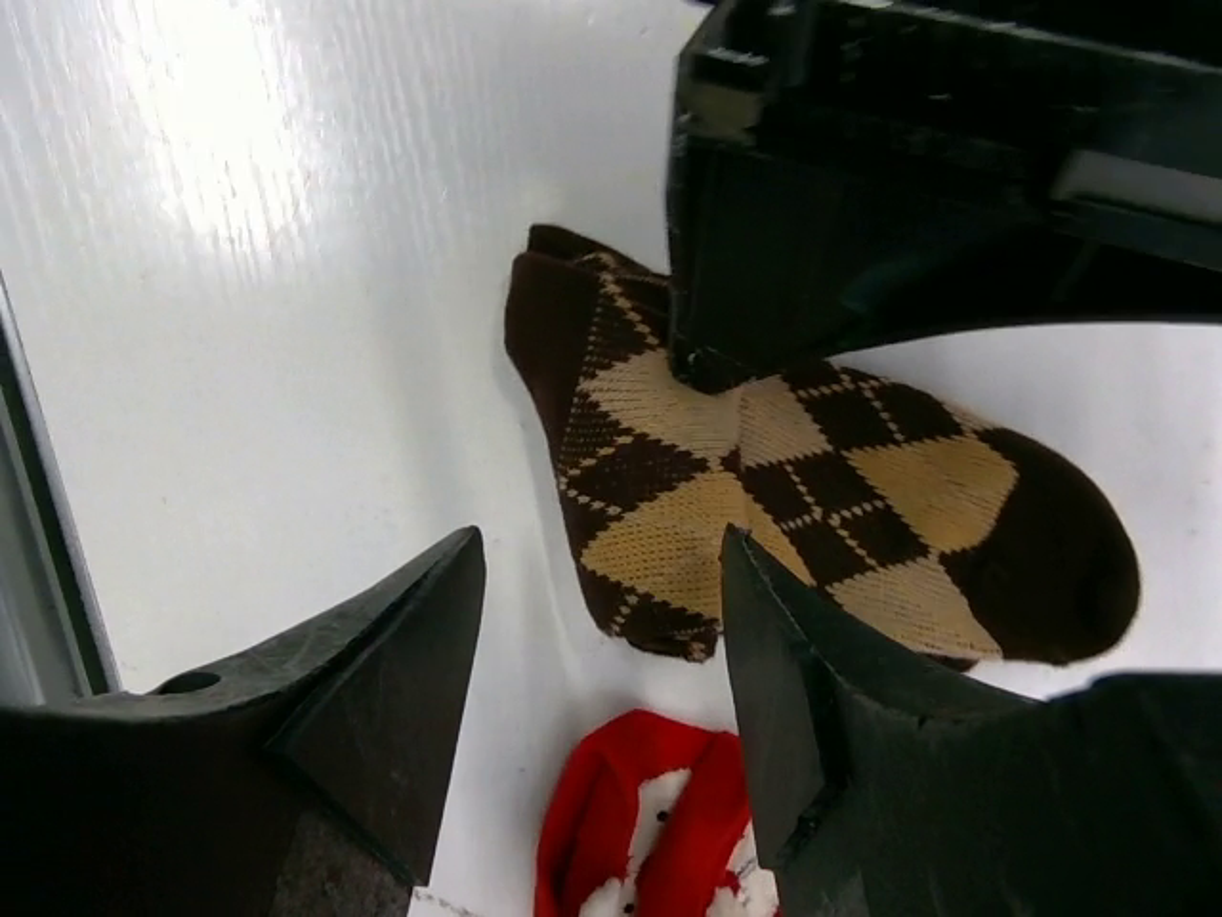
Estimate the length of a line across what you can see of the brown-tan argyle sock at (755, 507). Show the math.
Physical size ≈ 15.7 cm
Endpoints: (537, 409), (1085, 656)
Size in pixels = √((1085 − 537)² + (656 − 409)²) = 601 px
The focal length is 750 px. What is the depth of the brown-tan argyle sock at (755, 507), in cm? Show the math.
Depth = focal length × physical size ÷ size in pixels = 750 × 15.7 ÷ 601 = 19.6 cm
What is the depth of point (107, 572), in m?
0.180
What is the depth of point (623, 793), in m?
0.198
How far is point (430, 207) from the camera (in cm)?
18.4
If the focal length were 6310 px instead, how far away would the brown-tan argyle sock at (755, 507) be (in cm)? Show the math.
Depth = focal length × physical size ÷ size in pixels = 6310 × 15.7 ÷ 601 = 164.8 cm
